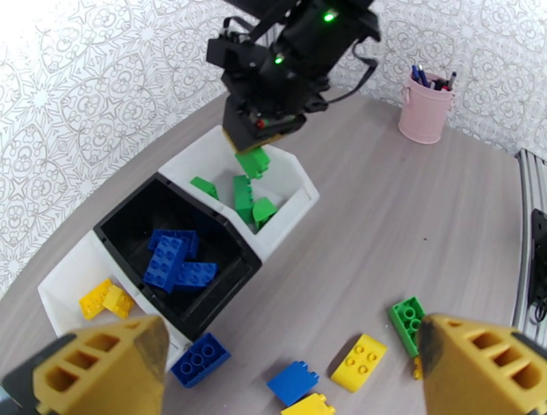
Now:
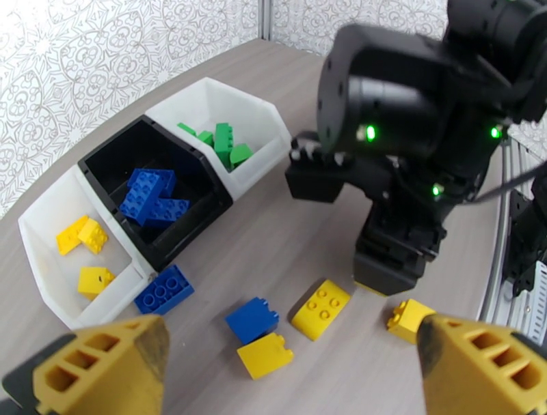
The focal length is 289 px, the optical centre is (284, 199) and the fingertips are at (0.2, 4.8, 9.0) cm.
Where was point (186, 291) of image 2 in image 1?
[223, 357]
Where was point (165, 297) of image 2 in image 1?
[202, 364]
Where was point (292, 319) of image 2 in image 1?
[331, 375]
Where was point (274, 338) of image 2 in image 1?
[316, 397]
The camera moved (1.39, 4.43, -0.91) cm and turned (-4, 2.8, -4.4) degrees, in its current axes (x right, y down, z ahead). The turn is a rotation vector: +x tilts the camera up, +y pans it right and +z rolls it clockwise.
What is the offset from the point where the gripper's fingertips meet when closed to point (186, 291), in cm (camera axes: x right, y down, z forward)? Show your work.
Match in image 1: (223, 357)
Lens distortion: too large to triangulate
Depth ≈ 26.9 cm
Right of the camera ≈ -10.1 cm
Down from the camera ≈ 9.4 cm
Offset = (right, down, depth) - fingertips = (-10.1, 9.4, 26.9) - (0.2, 4.8, 9.0) = (-10.3, 4.6, 17.9) cm
Would the fingertips close on that exact spot? no
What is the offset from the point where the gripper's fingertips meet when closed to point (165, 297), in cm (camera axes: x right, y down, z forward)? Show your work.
Match in image 1: (202, 364)
Lens distortion: too large to triangulate
Depth ≈ 26.0 cm
Right of the camera ≈ -12.2 cm
Down from the camera ≈ 10.0 cm
Offset = (right, down, depth) - fingertips = (-12.2, 10.0, 26.0) - (0.2, 4.8, 9.0) = (-12.4, 5.2, 17.0) cm
Would the fingertips close on that exact spot? no
